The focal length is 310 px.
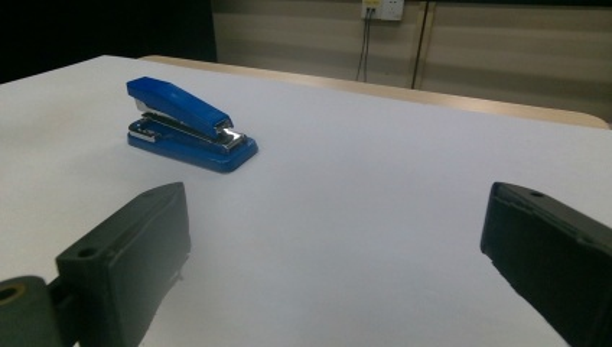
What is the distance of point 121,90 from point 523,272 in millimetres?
499

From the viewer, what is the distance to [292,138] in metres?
0.315

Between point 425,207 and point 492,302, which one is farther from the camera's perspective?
point 425,207

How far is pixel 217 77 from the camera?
47.8 cm

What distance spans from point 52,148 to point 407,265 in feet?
1.132

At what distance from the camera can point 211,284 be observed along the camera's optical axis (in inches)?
6.99

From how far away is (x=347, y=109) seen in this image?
0.369 m

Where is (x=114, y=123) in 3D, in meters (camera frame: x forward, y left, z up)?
(0.353, 0.216, 0.056)

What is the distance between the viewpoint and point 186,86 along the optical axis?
17.71 inches

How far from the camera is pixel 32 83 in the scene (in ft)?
1.564

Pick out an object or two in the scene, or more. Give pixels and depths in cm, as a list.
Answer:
- stapler (188, 126): 28.2 cm

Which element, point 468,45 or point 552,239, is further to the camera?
point 468,45

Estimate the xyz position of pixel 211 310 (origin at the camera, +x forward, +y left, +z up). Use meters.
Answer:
(0.164, 0.049, -0.072)

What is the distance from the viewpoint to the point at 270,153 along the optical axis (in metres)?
0.292

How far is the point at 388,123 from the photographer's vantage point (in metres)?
0.336

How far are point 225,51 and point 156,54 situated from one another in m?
0.625

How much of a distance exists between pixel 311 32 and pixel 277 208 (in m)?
1.407

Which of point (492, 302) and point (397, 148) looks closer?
point (492, 302)
